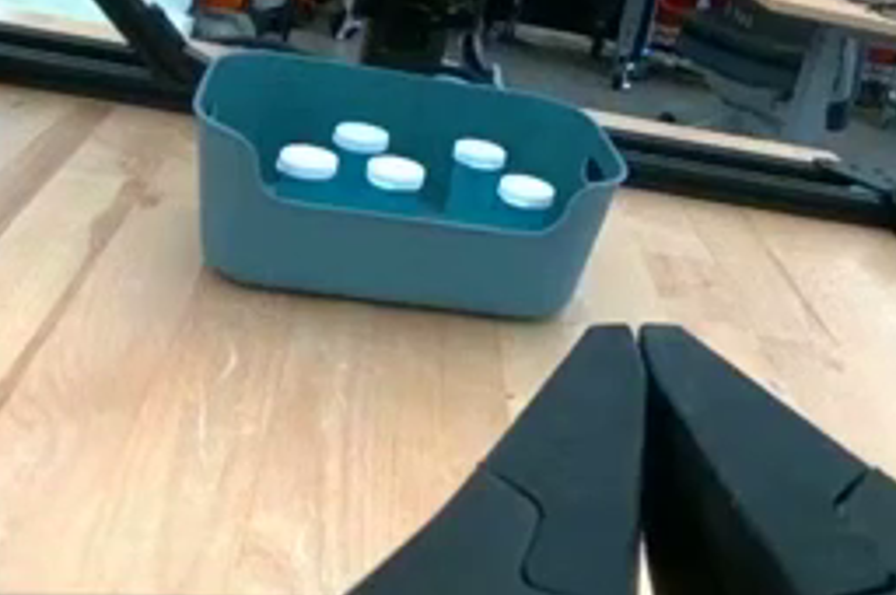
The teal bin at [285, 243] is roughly 18 centimetres across.
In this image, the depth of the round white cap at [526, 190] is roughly 54 centimetres.
